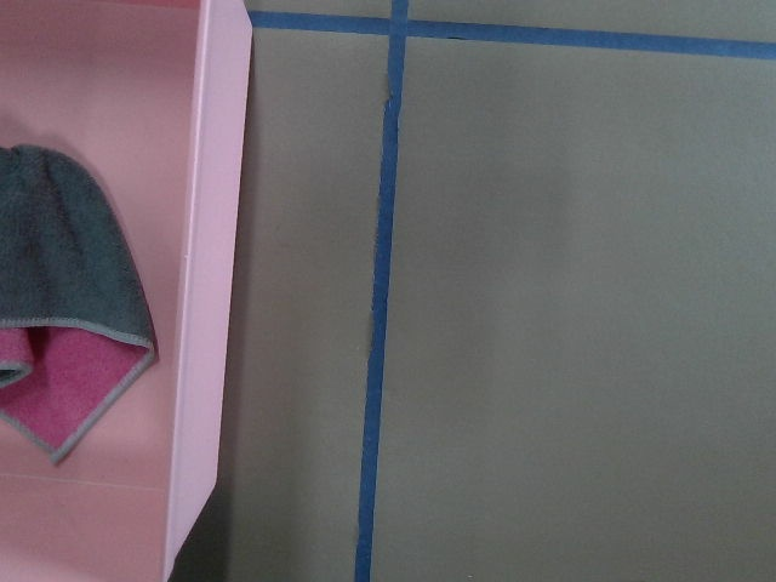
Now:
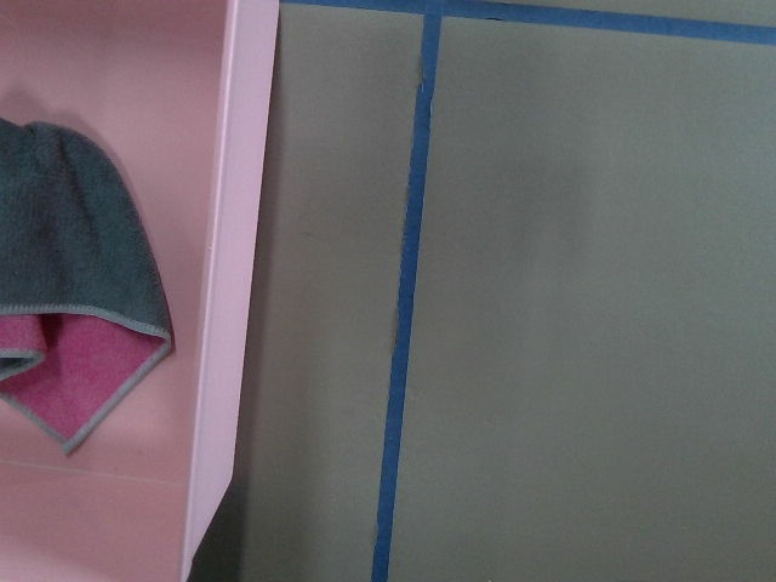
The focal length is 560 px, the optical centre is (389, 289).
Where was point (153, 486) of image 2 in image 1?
[139, 493]
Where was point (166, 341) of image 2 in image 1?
[149, 350]
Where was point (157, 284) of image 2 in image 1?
[140, 296]
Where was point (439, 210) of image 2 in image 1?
[409, 218]
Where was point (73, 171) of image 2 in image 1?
[57, 190]
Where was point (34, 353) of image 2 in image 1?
[22, 365]
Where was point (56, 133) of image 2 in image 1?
[41, 155]
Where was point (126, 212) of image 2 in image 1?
[109, 228]
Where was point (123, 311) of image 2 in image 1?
[107, 322]
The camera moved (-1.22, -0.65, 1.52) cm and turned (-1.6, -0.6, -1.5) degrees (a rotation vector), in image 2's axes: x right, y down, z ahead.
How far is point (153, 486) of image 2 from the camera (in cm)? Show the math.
In image 1: (139, 493)
Lens distortion: small
Corrected for the turn = (139, 493) rotated by (1.6, 0.6, 1.5) degrees = (143, 468)
Parallax in y = 468 - 486 = -18 px
Pixels from centre = 468 - 289 = 179 px
Depth = (focal length * move down - pixels from centre * move ahead) / parallax = (560 * (-0.65) - 179 * 1.52) / (-18) = (-364 - 272.08) / (-18) = -636.08 / (-18) = 35.3 cm
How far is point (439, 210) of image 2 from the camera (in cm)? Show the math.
In image 1: (409, 218)
Lens distortion: small
Corrected for the turn = (409, 218) rotated by (1.6, 0.6, 1.5) degrees = (417, 203)
Parallax in x = 417 - 439 = -22 px
Pixels from centre = 417 - 389 = 28 px
Depth = (focal length * move right - pixels from centre * move ahead) / parallax = (560 * (-1.22) - 28 * 1.52) / (-22) = (-683.2 - 42.56) / (-22) = -725.76 / (-22) = 33.0 cm
